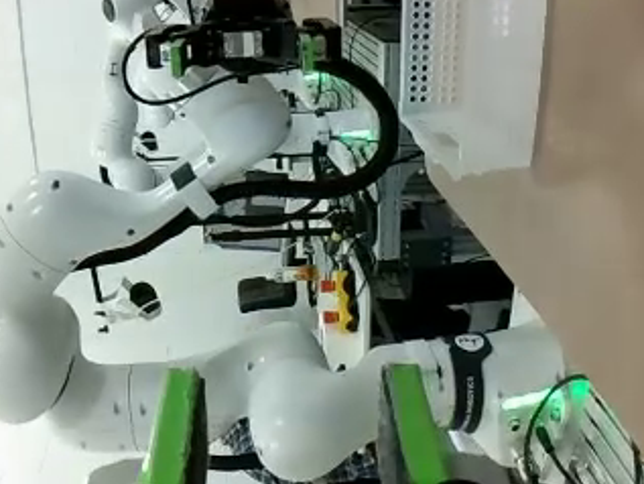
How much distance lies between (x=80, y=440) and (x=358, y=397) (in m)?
0.333

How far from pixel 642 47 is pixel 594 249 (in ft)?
0.548

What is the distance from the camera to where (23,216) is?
73.1 cm

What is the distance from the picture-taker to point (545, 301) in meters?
0.645

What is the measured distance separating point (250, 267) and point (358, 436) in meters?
3.918

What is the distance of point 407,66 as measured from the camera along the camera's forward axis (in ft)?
2.652

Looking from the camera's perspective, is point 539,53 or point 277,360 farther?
point 277,360

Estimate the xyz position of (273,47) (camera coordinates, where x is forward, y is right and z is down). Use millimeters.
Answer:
(567, -38, -154)

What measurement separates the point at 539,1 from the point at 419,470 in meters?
0.567

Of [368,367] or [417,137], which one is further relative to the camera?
[368,367]

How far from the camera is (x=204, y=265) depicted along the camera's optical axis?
4.696m

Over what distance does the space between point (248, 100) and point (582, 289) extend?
384 millimetres

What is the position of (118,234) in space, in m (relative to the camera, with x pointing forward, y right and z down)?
(0.772, -0.219, -0.007)

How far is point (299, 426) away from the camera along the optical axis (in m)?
0.797

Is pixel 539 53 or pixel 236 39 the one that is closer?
pixel 236 39

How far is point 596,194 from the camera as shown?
54.2 centimetres

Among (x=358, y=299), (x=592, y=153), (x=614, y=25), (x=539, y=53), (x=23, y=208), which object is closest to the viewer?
(x=614, y=25)

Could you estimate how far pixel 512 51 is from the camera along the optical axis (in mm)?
612

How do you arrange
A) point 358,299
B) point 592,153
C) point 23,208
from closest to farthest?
point 592,153, point 23,208, point 358,299

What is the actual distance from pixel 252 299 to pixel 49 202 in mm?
3627

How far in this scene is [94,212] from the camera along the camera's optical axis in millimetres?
754

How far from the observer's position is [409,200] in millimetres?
2140

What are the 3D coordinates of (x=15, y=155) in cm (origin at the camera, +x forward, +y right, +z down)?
(433.9, -194.0, -54.0)
